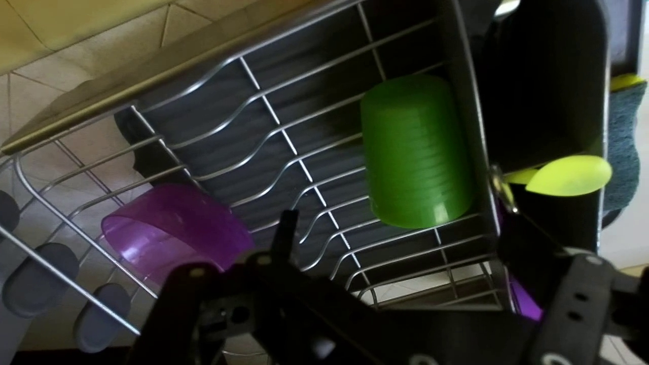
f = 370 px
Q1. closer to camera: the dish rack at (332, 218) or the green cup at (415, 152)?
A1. The green cup

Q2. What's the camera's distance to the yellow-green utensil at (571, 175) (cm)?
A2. About 18.1 cm

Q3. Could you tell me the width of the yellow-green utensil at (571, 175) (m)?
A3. About 0.018 m

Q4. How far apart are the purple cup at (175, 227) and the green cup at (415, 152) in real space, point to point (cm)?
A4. About 16.5 cm

